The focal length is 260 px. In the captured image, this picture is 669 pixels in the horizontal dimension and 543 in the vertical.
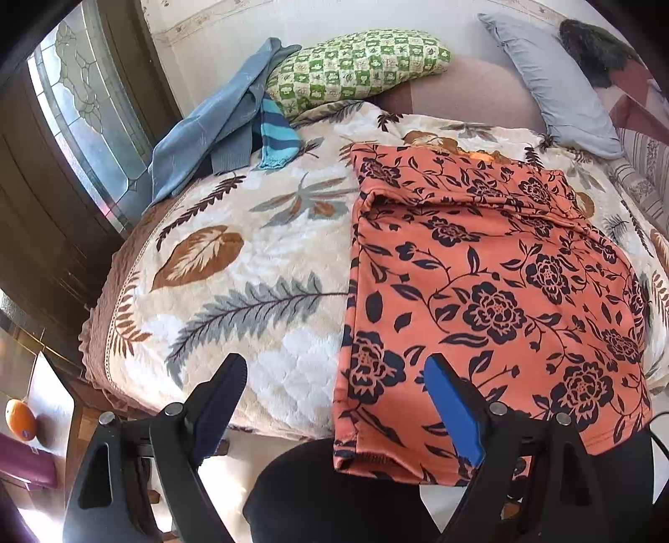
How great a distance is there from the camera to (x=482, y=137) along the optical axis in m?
0.488

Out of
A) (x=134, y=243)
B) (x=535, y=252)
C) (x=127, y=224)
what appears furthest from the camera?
(x=127, y=224)

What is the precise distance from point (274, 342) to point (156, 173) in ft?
1.798

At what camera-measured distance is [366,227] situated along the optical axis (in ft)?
0.972

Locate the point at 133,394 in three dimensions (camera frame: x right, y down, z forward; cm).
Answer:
(-30.1, 16.1, 27.2)

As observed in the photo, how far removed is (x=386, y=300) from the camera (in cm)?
25.1

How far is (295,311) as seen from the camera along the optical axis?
26.6cm

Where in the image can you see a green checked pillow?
(360, 67)

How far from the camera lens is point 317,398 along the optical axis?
0.229 m

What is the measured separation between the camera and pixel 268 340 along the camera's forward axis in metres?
0.254

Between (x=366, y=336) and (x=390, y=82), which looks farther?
(x=390, y=82)

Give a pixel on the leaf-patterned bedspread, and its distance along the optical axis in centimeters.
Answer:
(234, 259), 32.2 centimeters

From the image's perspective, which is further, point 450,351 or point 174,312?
point 174,312

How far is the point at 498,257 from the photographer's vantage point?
0.255m

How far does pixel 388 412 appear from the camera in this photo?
7.78 inches

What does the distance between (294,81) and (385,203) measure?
0.444m

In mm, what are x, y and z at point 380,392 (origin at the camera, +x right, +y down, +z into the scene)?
(41, 92, 210)

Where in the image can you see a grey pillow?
(552, 84)

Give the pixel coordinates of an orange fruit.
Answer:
[21,420]

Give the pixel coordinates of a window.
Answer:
(80, 109)

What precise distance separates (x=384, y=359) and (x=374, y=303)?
0.057 meters

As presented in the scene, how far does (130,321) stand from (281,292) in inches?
9.88
